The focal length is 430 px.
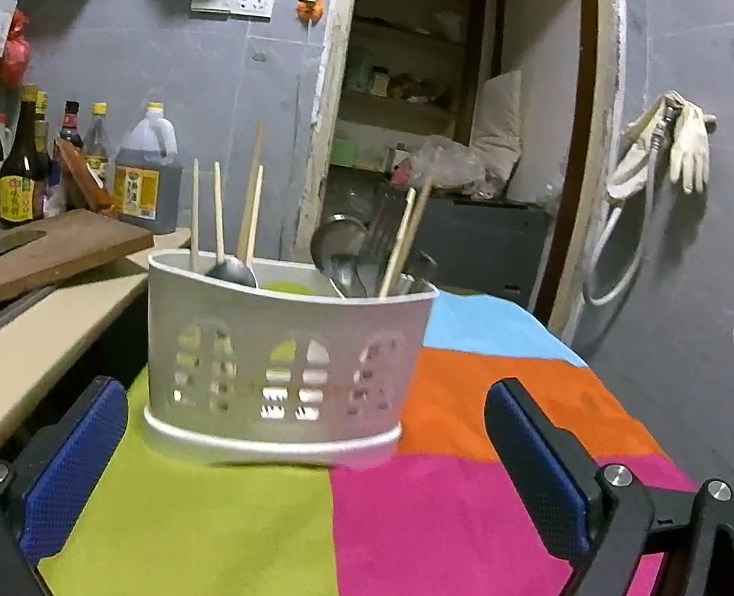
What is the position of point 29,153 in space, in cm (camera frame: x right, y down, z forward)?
(-59.2, -24.8, 56.0)

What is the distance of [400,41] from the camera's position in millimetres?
1956

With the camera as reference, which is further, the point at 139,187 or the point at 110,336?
the point at 139,187

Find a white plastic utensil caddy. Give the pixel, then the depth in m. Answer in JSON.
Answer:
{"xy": [286, 367], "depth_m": 0.247}

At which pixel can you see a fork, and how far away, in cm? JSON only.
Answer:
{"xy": [384, 226], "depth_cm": 30.5}

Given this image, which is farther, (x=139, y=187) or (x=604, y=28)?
(x=604, y=28)

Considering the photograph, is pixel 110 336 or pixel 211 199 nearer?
pixel 110 336

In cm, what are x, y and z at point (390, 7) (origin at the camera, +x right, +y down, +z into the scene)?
(17.7, -149.3, 188.1)

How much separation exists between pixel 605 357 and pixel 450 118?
1.546 metres

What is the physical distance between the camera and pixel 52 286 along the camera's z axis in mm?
408

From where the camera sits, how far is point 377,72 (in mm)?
1987

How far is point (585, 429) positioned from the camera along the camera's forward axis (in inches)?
15.14

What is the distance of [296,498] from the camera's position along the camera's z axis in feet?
0.807

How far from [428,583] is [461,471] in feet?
0.372

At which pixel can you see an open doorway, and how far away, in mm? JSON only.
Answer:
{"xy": [455, 100], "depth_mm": 2075}

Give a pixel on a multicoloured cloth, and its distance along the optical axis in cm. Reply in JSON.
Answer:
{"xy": [441, 543], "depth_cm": 23.2}

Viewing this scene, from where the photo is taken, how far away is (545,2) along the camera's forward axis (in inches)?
54.05

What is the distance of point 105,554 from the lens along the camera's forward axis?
0.531ft

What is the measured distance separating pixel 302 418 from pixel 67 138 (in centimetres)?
79.6

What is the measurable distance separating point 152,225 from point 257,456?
62.3 cm

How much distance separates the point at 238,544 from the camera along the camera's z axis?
0.657 ft
